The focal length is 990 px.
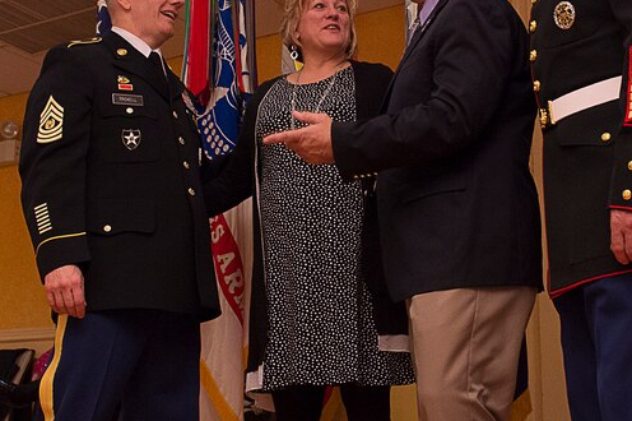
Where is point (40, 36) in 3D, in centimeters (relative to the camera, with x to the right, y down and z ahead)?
(-162, -103, 626)

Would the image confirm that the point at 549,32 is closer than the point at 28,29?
Yes

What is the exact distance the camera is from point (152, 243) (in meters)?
2.18

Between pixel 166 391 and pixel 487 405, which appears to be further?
pixel 166 391

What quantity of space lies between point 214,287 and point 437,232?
61 centimetres

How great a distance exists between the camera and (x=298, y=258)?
2.27 metres

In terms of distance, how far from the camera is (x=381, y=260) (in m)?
2.19

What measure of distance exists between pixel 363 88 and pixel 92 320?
0.80 meters

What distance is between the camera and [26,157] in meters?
2.21

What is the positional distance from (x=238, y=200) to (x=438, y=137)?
2.84ft

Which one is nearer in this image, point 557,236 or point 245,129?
point 557,236

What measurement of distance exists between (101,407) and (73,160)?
1.69 ft

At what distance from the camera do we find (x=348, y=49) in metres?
2.45

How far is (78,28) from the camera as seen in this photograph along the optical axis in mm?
6130

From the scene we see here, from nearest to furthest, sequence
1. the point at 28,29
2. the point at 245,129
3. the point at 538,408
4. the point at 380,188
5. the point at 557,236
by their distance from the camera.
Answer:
the point at 557,236, the point at 380,188, the point at 245,129, the point at 538,408, the point at 28,29

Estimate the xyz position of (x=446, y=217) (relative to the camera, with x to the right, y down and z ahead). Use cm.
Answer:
(25, 1, 187)

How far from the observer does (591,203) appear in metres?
1.62

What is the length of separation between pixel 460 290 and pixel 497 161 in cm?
27

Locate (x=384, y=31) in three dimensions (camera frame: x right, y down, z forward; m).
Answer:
(0.39, -1.00, 5.62)

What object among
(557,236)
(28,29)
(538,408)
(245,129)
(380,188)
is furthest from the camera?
(28,29)

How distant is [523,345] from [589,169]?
48 cm

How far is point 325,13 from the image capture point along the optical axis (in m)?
2.42

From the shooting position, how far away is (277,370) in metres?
2.21
